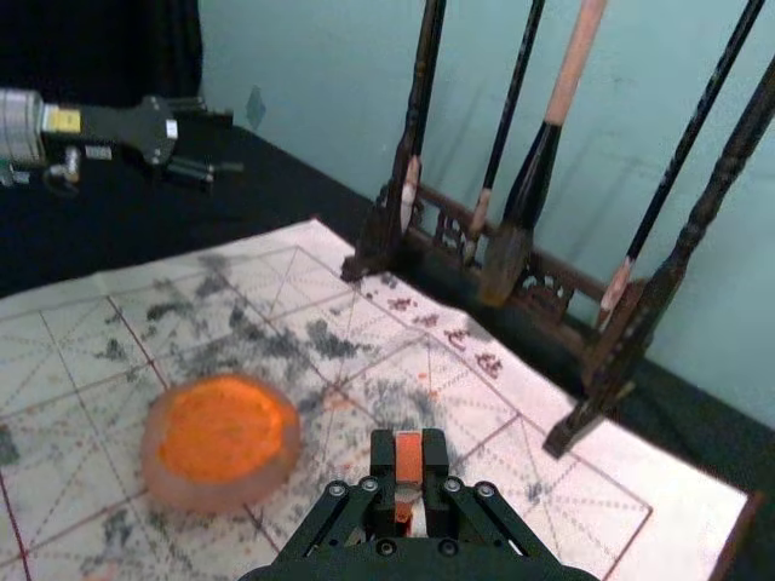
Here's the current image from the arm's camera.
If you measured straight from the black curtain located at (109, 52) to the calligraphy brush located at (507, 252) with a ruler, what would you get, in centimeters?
85.1
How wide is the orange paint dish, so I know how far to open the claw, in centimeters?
9.1
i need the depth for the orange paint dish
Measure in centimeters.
28.5
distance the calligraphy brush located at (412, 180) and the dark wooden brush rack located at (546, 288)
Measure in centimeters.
15.2
